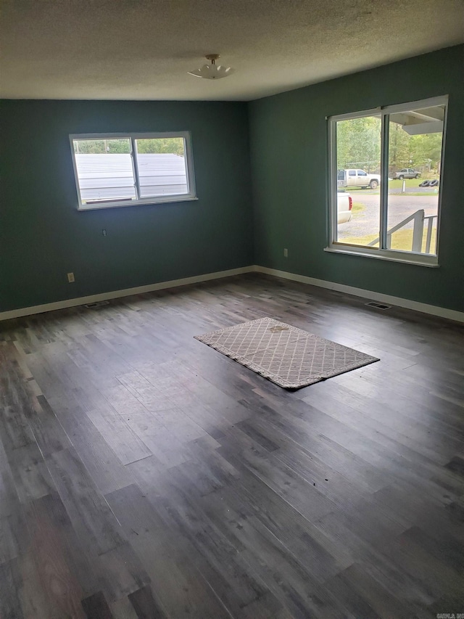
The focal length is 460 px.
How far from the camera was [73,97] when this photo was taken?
199 inches

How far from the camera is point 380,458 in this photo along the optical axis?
2359 millimetres

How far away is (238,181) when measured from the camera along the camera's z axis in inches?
259

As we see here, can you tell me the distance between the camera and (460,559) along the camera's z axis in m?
1.74

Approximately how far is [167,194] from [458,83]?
141 inches

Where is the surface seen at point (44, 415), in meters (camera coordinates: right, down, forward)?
(-1.25, 0.70, 3.07)

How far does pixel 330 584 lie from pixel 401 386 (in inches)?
67.0

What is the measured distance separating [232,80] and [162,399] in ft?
11.0

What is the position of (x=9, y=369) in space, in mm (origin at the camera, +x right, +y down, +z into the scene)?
(-1868, 504, 3863)

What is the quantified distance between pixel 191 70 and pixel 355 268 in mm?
2715

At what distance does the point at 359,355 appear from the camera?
3.64 metres

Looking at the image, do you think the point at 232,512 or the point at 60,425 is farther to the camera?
the point at 60,425

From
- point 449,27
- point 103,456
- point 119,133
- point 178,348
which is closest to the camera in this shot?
point 103,456

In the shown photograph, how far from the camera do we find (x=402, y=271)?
4.73 meters

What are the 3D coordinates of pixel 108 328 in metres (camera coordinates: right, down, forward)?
(-1.27, 0.19, 4.75)

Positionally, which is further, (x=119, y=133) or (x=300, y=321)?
(x=119, y=133)

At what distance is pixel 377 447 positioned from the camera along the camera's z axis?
246 centimetres

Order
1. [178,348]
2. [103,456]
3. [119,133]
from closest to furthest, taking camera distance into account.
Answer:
[103,456] < [178,348] < [119,133]

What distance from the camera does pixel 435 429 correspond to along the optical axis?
258 cm

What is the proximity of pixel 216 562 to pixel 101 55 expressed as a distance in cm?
333

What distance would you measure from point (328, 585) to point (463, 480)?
91 centimetres

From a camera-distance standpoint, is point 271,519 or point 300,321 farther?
point 300,321

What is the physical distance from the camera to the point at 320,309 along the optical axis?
16.1 ft
